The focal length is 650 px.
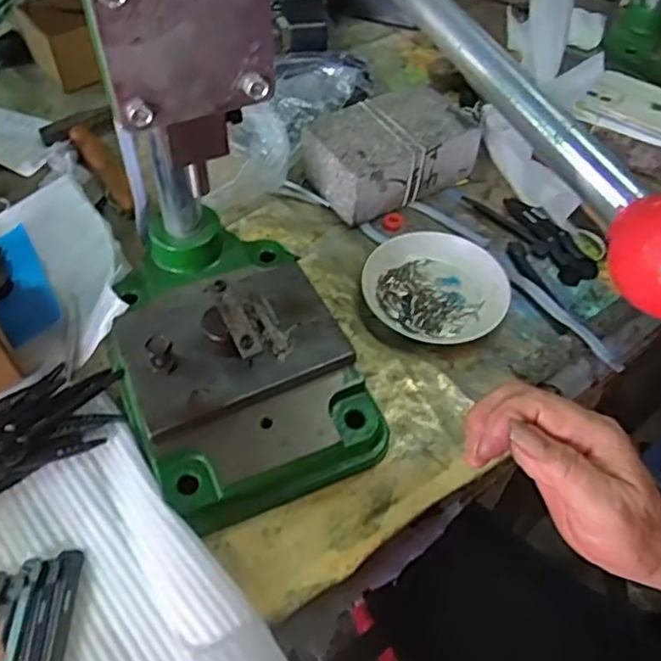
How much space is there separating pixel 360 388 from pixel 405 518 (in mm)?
87

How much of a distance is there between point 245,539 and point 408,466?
0.121 metres

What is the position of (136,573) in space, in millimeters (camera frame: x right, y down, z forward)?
(-117, 144, 403)

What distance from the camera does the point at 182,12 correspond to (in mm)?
256

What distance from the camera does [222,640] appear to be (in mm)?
363

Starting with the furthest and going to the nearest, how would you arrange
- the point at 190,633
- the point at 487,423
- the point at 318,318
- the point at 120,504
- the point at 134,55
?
the point at 318,318 → the point at 120,504 → the point at 190,633 → the point at 487,423 → the point at 134,55

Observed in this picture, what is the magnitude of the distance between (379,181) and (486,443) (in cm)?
31.3

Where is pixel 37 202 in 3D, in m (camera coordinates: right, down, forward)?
(-0.272, -0.120, 0.580)

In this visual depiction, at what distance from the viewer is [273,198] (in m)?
0.628

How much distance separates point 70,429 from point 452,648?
290 millimetres

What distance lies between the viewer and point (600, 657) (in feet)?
1.442

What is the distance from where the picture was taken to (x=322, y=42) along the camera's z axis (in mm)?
753

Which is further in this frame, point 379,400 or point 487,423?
point 379,400

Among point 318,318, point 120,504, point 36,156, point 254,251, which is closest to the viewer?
point 120,504

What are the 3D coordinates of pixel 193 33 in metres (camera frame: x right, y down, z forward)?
(-0.059, -0.128, 0.264)

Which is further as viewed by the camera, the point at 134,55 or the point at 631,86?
the point at 631,86

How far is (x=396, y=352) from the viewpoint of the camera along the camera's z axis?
1.712ft

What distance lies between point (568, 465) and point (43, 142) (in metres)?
0.603

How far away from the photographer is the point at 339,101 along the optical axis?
2.248 ft

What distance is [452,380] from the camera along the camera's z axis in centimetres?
50.8

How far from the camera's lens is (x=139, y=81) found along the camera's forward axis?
0.271 meters

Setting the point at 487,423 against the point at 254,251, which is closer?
the point at 487,423

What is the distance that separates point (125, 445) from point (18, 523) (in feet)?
0.266
